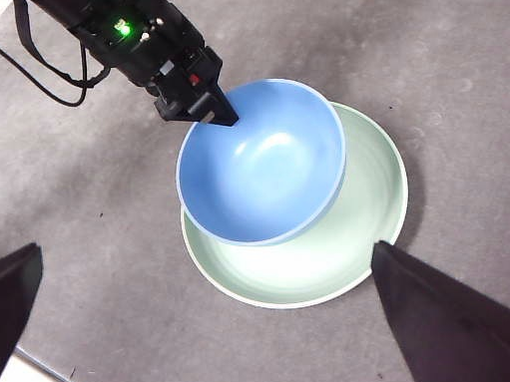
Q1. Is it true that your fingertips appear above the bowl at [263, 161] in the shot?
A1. no

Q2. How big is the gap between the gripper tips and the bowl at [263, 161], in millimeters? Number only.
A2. 281

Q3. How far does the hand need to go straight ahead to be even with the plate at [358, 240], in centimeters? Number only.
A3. 20.9

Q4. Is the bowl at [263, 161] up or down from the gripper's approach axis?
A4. down

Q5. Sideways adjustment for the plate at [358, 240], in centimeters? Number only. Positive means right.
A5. 12.3

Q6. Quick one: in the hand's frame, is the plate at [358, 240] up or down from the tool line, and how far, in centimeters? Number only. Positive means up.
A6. -13.0

